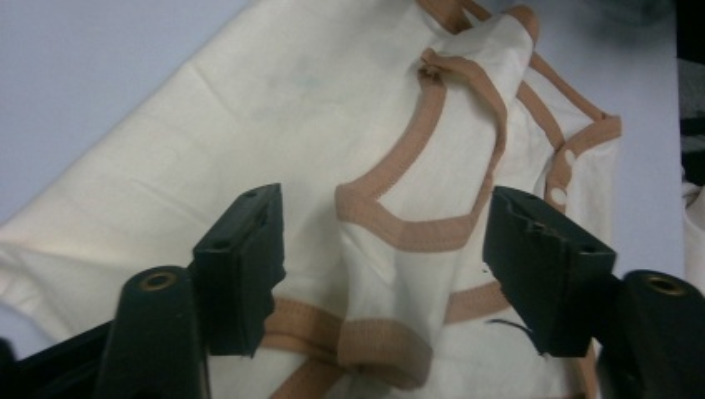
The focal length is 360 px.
Q: Which is nearest the camera out of point (290, 306) and point (612, 32)?
A: point (290, 306)
Q: What distance separates point (602, 163) from the camera?
A: about 19.1 cm
Q: Let me know the depth of point (396, 256).
A: about 13.7 cm
Q: Taking 9 cm as the threshold, is point (47, 170) beyond it from the camera? (yes/no)
A: yes
Q: What's the 3D distance point (127, 261) to point (396, 256)?
A: about 10.3 cm
Q: What distance is point (281, 182) from the camera at?
A: about 16.3 cm
Q: what is distance of point (127, 261) to the camera
A: about 13.8 cm
